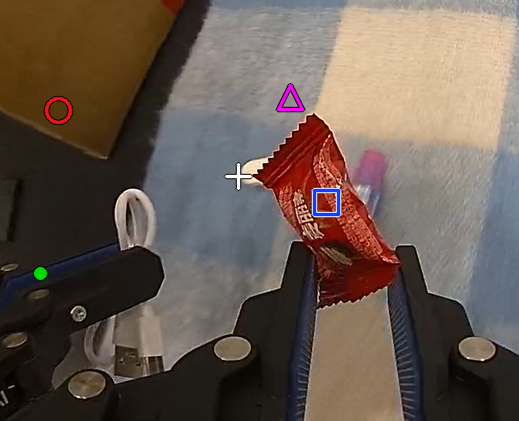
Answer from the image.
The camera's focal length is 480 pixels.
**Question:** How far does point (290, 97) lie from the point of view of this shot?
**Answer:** 0.333 m

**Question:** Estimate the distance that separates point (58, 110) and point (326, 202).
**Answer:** 0.299 m

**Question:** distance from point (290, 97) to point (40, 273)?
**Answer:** 0.235 m

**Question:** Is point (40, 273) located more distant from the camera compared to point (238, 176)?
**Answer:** no

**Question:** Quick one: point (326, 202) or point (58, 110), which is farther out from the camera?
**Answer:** point (58, 110)

